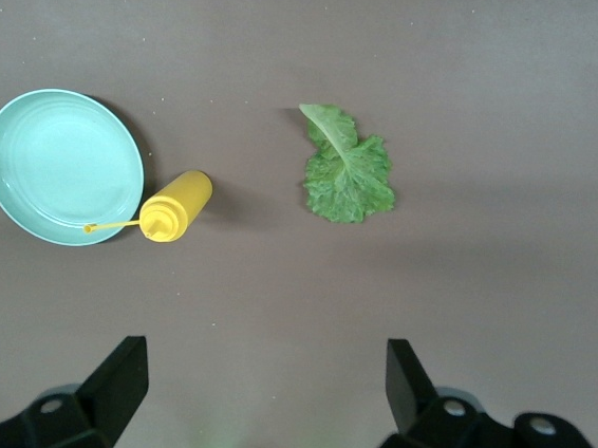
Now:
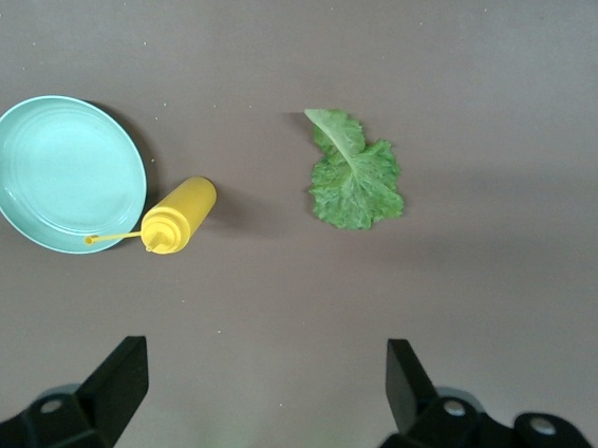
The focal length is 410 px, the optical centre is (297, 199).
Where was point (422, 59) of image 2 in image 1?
[412, 58]
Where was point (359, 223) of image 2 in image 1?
[352, 216]
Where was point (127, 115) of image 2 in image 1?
[125, 109]
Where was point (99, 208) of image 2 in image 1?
[97, 201]
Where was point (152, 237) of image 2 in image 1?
[151, 224]
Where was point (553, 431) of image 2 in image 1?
on the gripper
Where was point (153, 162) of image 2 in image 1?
[151, 155]
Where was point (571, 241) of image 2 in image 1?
[555, 235]
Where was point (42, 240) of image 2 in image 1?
[40, 232]
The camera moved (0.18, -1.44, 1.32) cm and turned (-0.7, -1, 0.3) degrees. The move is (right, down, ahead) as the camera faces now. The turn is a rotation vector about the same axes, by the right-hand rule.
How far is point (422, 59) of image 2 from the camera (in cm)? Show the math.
Same point in image 1: (412, 58)
Lens distortion: small
Without the rotation = (412, 58) rotated by (0.7, 1, -0.3) degrees = (420, 51)
Parallax in y = 51 − 59 = -8 px, too small to triangulate
Estimated depth ≈ 47.3 cm
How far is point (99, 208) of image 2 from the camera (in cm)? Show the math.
Same point in image 1: (97, 201)
Lens distortion: small
Without the rotation = (97, 201) rotated by (0.7, 1, -0.3) degrees = (106, 197)
Parallax in y = 197 − 208 = -11 px
Pixels from centre = 197 − 199 = -2 px
Depth = (focal length × move down − pixels from centre × move ahead) ÷ parallax = (410 × (-1.44) − (-2) × 1.32) ÷ (-11) = (-590.4 − (-2.64)) ÷ (-11) = -587.76 ÷ (-11) = 53.4 cm
